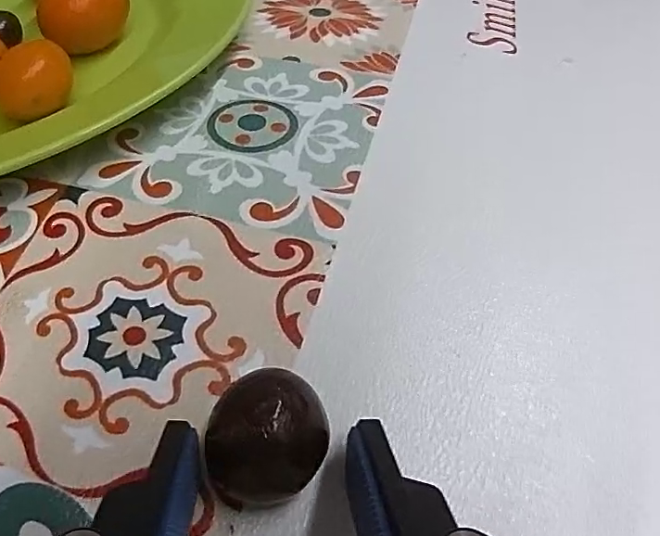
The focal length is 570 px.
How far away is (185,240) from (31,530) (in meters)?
0.093

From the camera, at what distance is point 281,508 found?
4.75 inches

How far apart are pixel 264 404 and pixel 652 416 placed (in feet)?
0.352

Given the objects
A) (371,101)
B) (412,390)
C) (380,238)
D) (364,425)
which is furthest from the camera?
(371,101)

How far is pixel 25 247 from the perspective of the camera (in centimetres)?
16.3

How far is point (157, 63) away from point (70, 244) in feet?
0.258

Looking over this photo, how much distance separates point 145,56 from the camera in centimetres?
21.1

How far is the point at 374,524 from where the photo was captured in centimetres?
9.1

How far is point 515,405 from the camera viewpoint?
139 mm

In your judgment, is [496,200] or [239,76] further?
[239,76]

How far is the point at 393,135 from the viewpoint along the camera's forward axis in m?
0.200

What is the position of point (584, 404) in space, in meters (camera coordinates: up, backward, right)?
(-0.036, -0.140, 0.069)

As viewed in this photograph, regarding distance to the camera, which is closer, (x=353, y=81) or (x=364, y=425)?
(x=364, y=425)

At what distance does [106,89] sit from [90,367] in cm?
10.7

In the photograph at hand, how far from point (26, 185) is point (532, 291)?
17.0 centimetres

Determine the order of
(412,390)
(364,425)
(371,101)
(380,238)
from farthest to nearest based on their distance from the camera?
(371,101) → (380,238) → (412,390) → (364,425)

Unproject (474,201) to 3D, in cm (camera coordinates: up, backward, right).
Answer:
(2.2, -18.2, 4.7)

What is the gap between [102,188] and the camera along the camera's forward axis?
7.02 inches

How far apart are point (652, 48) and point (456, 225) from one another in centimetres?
20.0

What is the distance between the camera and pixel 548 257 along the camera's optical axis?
0.170 meters

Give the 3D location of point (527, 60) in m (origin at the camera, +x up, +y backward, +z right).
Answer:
(0.094, -0.239, 0.092)

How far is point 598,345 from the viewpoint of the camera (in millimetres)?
151

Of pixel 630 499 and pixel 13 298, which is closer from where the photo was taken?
pixel 630 499
